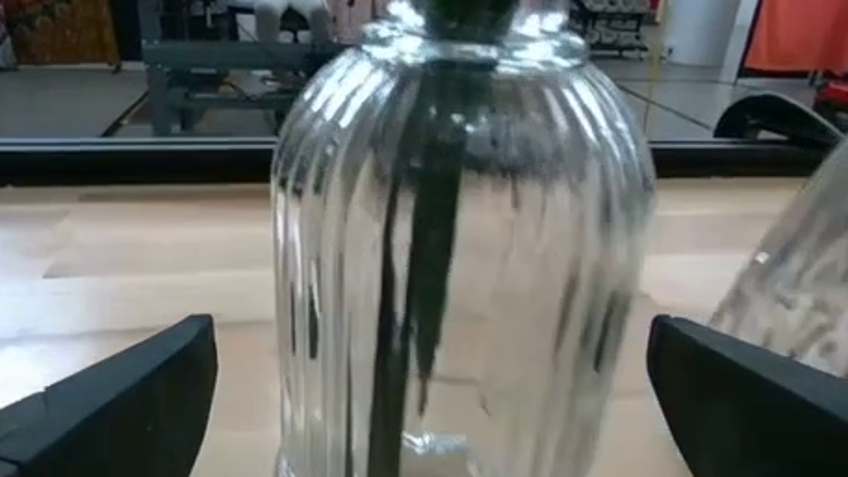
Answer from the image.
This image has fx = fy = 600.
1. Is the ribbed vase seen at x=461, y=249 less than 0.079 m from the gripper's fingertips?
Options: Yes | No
Yes
